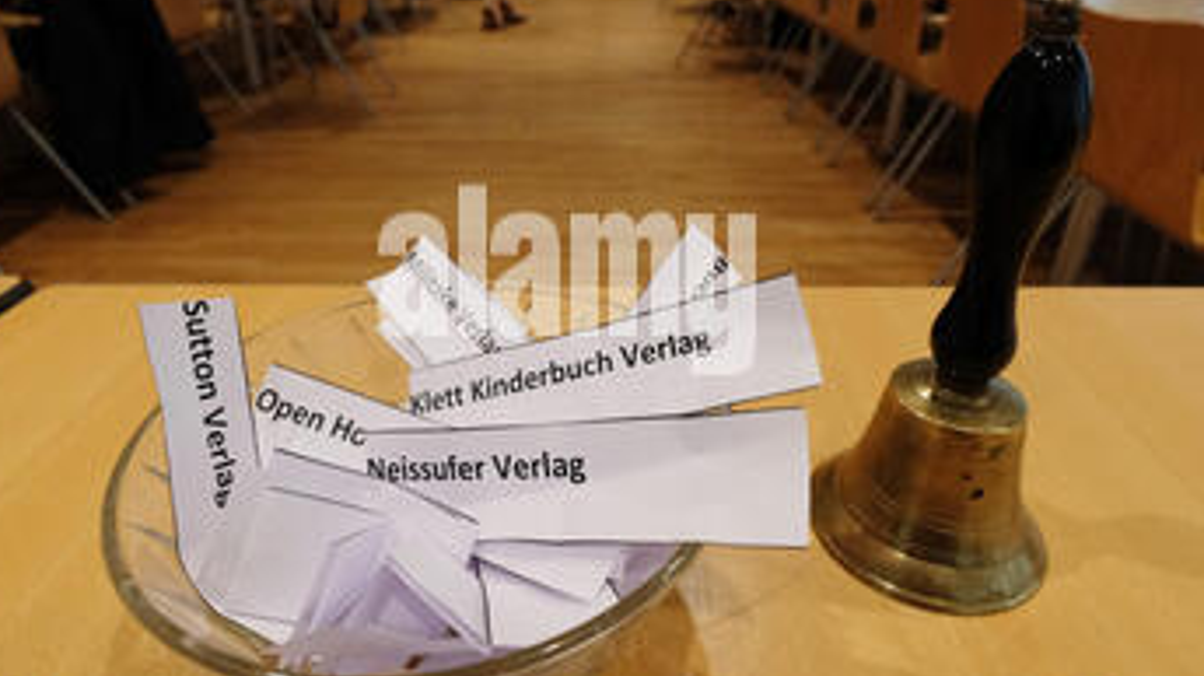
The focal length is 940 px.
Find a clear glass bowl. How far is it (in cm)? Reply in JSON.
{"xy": [257, 656], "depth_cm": 35.7}
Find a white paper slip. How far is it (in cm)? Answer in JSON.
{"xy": [617, 478], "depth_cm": 38.6}
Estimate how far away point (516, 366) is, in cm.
43.3
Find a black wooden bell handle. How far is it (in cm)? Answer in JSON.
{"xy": [1013, 194], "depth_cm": 37.3}
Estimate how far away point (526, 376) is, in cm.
43.2
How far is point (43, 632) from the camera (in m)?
0.429
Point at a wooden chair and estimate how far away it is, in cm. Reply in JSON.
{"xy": [1156, 141], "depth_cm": 152.9}
